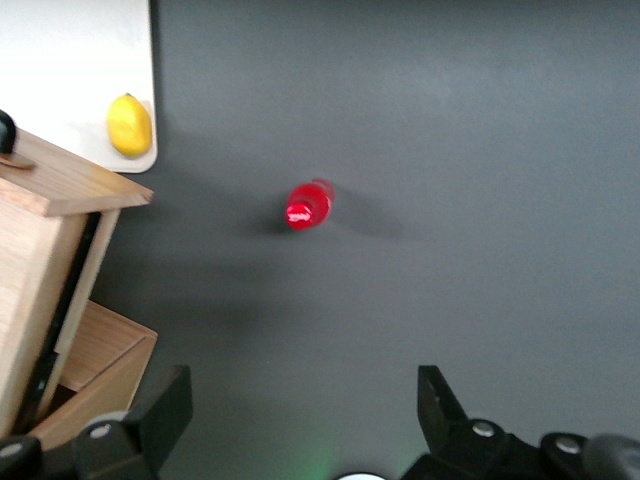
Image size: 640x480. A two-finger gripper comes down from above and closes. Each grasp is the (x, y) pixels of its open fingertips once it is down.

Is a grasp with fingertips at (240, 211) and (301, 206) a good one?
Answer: No

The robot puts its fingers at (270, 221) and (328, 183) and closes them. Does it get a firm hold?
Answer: Yes

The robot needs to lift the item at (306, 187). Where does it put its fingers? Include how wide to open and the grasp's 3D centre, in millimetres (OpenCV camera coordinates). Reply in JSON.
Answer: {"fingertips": [[272, 196], [337, 217]], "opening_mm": 74, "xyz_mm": [-21, -36, 413]}

